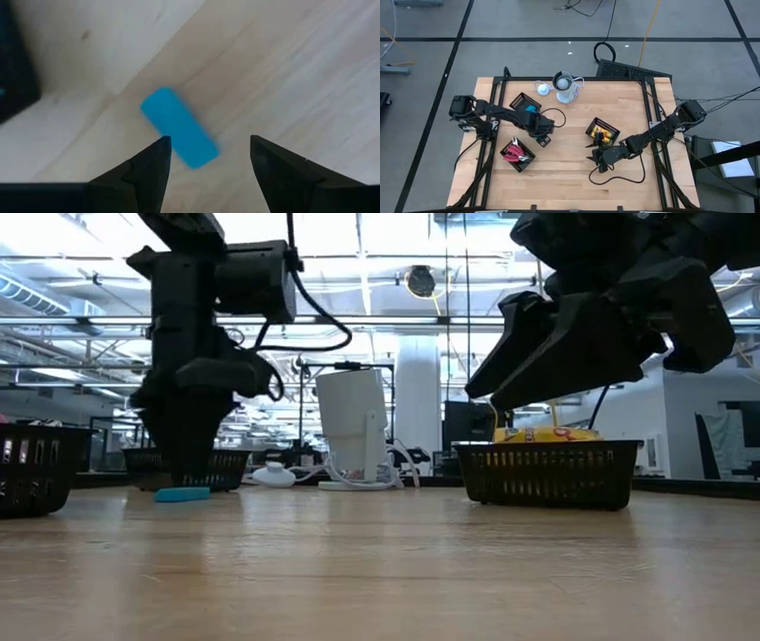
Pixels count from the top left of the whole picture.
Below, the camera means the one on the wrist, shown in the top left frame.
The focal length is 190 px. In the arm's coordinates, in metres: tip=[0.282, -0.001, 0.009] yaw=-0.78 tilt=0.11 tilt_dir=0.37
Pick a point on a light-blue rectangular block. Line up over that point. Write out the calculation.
Light-blue rectangular block: pixel (177, 128)
Spot straight below the gripper: (208, 139)
Gap right in the image ≈ -0.018 m
Gap up in the image ≈ 0.007 m
Image right, in the arm's axes = (cos(yaw), sin(yaw)) = (cos(-0.78), sin(-0.78)) = (0.711, -0.703)
Image up, in the arm's axes = (-sin(yaw), cos(yaw)) = (0.703, 0.711)
Move = gap right · image right + gap up · image up = -0.018 · (0.711, -0.703) + 0.007 · (0.703, 0.711) = (-0.008, 0.018) m
Target = tip + move = (0.282, -0.001) + (-0.008, 0.018) = (0.274, 0.017) m
Distance to move = √((-0.008)² + 0.018²) = 0.01970 m
Lined up before moving (within 0.02 m)? 0.01970 < 0.02, so yes
